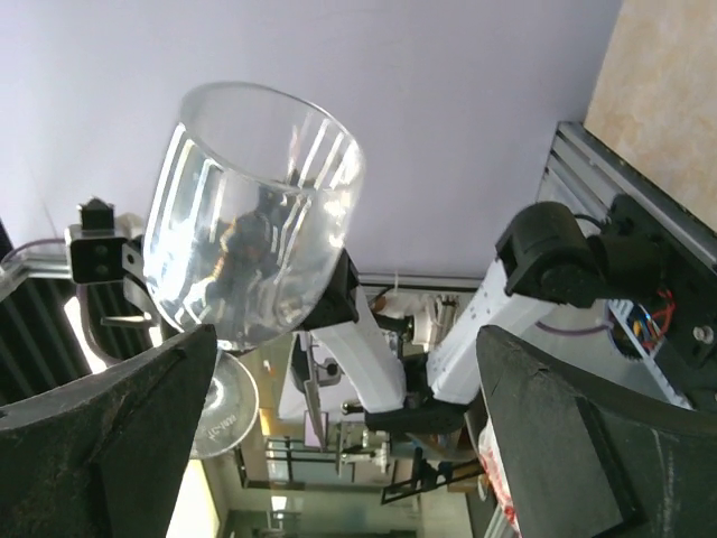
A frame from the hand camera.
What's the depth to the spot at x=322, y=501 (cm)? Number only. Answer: 383.6
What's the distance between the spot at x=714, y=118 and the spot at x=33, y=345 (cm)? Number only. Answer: 259.4
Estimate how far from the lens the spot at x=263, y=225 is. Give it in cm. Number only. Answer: 11.4
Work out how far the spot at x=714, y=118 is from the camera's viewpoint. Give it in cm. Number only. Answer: 36.4
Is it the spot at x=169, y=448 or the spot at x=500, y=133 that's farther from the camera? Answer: spot at x=500, y=133
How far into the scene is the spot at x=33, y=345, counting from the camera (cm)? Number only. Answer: 209.6
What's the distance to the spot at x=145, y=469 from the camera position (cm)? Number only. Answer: 9.7
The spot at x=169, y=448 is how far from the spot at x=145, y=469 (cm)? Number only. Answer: 1.3
